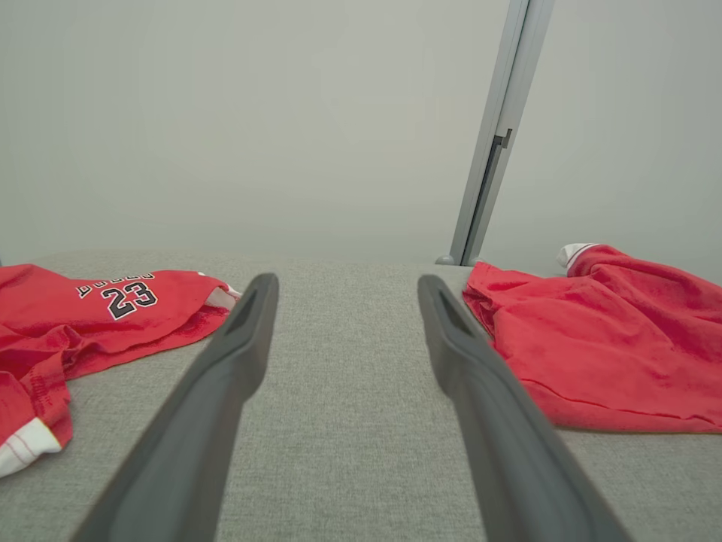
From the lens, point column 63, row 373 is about 23.5 centimeters away.
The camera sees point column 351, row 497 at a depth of 20.0 centimeters.
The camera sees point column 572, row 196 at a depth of 71.9 centimeters.
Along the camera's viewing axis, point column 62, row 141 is 64.5 centimeters out.
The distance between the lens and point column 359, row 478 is 20.9 centimeters.
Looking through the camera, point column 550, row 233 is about 75.7 centimeters away.
